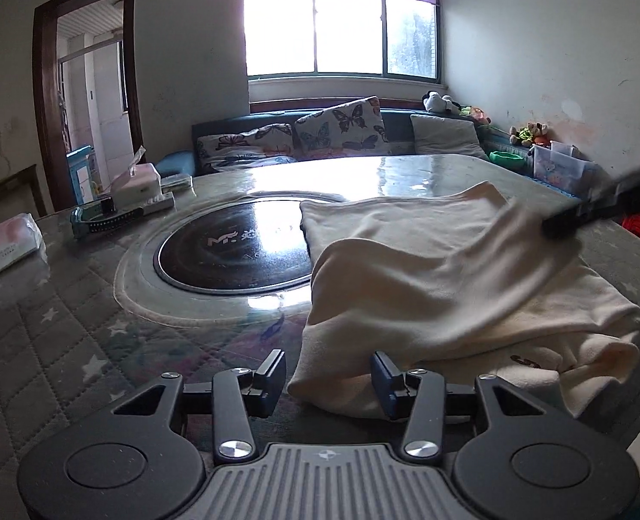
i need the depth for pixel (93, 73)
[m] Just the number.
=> 2.90
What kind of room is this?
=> a living room
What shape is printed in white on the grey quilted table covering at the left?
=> stars
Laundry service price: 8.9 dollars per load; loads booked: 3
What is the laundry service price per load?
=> 8.9 dollars
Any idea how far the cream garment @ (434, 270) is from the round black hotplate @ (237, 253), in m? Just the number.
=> 0.20
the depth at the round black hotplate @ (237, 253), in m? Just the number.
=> 0.32
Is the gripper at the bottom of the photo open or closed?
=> The gripper is open.
